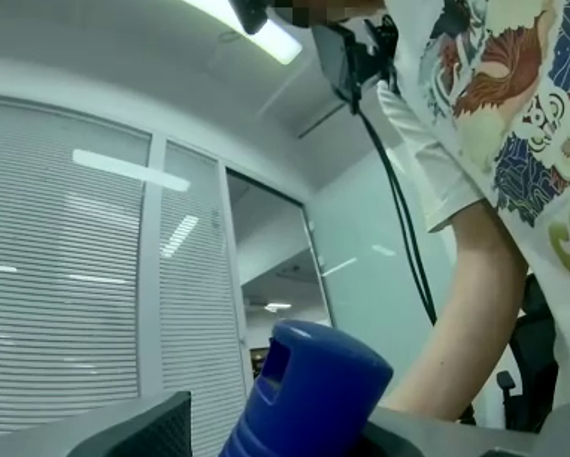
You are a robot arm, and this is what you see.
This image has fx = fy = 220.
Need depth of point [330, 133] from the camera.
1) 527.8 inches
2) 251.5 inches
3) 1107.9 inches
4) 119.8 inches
4)

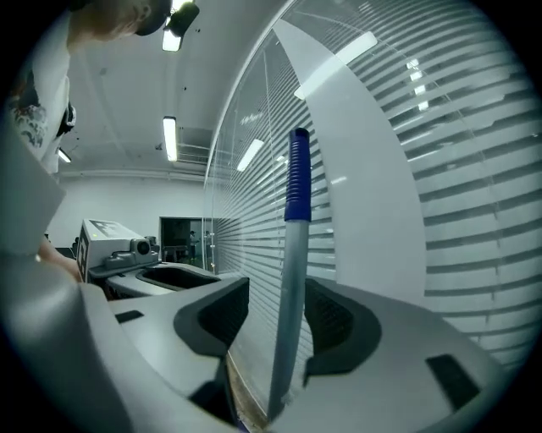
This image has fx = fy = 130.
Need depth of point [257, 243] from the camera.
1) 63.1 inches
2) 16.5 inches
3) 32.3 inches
2)

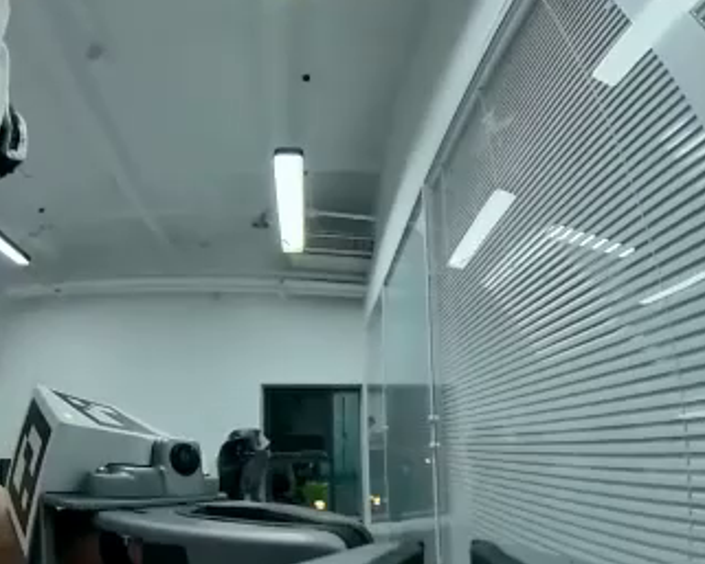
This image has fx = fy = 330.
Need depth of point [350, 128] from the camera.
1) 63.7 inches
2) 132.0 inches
2)

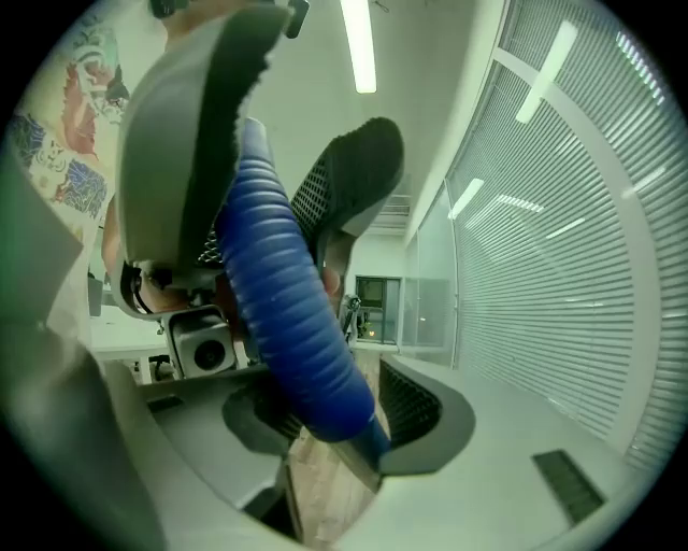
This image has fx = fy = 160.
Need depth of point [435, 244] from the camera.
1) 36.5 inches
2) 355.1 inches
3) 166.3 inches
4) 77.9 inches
4)

